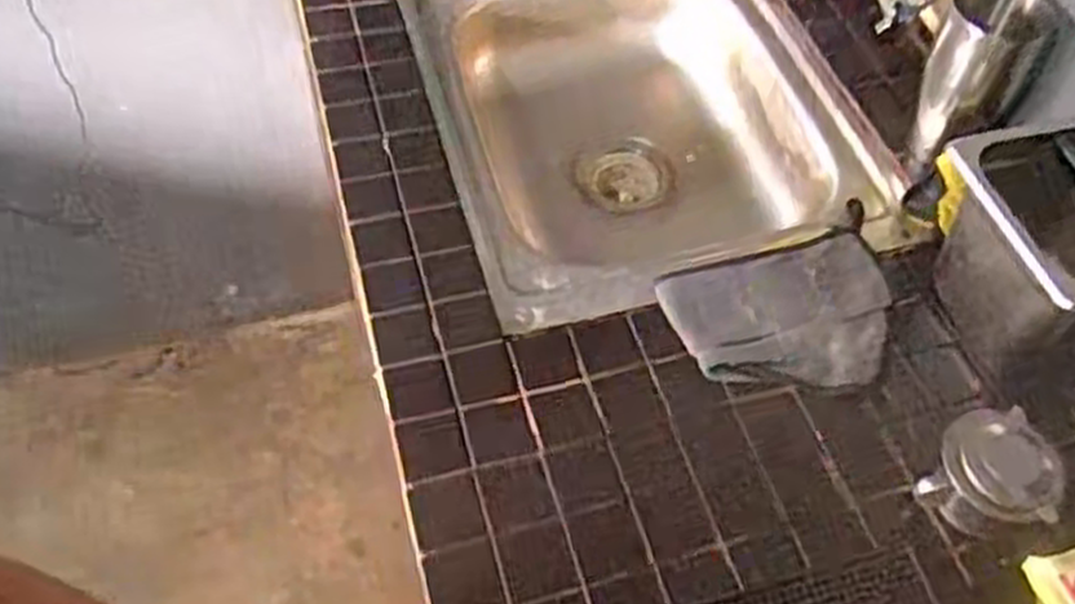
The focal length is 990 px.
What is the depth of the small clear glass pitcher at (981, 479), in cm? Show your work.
Endpoints: (912, 487), (1067, 487)
Actual size ≈ 10.7 cm
Apparent size = 1067 - 912 = 155 px
Depth = focal length · actual size / apparent size = 990 · 10.7 / 155 = 68.3 cm
